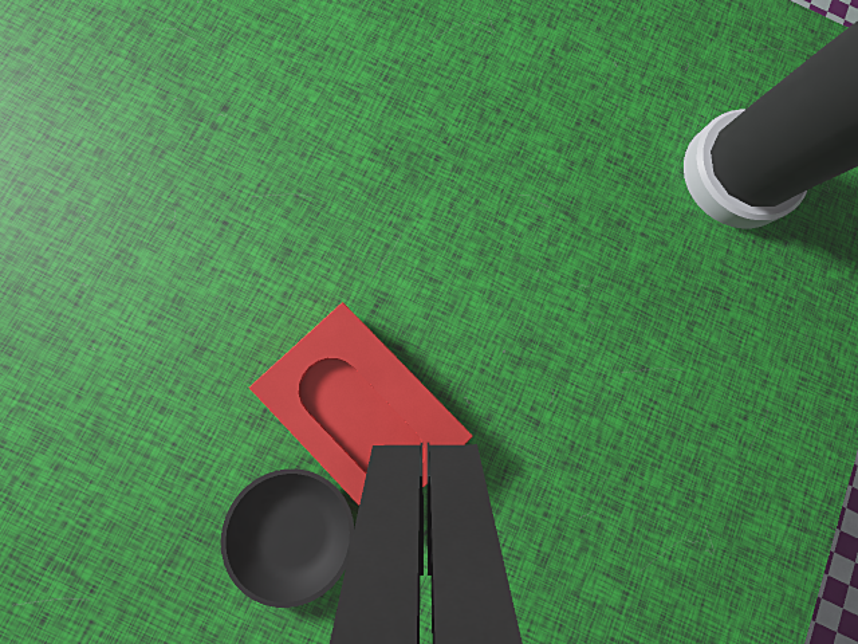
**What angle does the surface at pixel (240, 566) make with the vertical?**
About 39 degrees.

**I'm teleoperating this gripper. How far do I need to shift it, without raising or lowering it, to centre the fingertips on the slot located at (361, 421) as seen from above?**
About 27 millimeters.

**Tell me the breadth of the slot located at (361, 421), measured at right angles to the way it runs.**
About 39 millimeters.

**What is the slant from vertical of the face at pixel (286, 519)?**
About 90 degrees.

